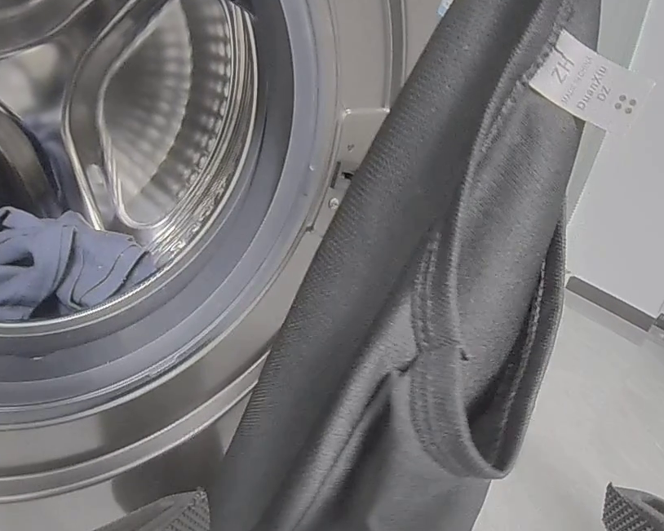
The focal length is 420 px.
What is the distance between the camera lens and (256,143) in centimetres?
31.6

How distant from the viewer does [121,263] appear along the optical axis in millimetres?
329

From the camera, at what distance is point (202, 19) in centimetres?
46.8

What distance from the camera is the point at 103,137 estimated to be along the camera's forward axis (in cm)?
44.2

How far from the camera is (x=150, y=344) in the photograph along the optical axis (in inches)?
10.78

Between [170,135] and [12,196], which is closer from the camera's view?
[12,196]

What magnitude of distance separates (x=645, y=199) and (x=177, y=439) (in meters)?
2.42

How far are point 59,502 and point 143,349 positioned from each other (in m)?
0.14

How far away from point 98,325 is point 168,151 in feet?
0.98

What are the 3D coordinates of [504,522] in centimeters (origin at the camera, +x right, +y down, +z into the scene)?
(26.6, 41.4, 57.3)

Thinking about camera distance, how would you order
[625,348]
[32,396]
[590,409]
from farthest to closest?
1. [625,348]
2. [590,409]
3. [32,396]

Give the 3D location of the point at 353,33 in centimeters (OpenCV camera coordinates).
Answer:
(1.1, -15.3, 25.9)

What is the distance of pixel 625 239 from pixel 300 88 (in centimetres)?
234.1

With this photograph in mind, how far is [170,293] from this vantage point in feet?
1.04

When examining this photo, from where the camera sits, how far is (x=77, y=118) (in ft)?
1.34

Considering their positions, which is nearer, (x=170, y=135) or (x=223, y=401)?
(x=223, y=401)

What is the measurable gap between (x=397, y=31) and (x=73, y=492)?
1.308 ft

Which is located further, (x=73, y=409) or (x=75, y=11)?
(x=75, y=11)

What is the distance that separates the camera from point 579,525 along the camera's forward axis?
0.58 meters

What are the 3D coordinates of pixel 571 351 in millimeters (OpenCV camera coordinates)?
(855, 311, 1352)

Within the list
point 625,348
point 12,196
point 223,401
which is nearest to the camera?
point 223,401

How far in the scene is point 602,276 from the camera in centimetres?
206.1

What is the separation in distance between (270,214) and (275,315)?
0.09 meters
